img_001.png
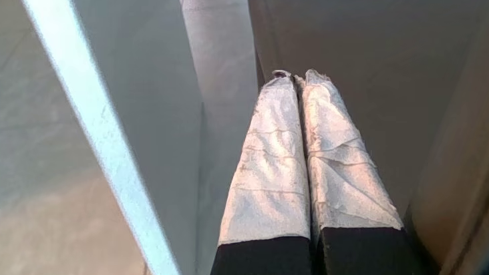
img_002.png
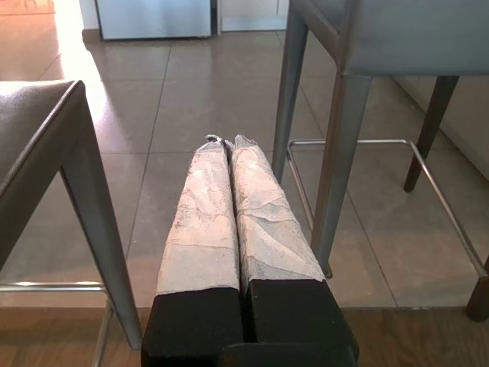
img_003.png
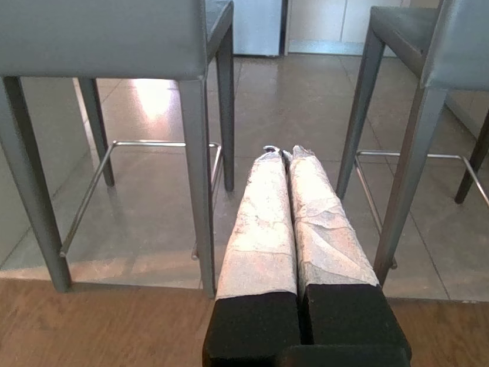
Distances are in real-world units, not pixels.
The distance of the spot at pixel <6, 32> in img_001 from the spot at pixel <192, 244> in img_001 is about 1.385m.
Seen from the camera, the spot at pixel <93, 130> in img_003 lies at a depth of 1.146m.
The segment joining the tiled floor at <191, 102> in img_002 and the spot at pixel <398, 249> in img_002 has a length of 0.980m.
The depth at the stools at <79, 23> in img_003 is 0.567m.
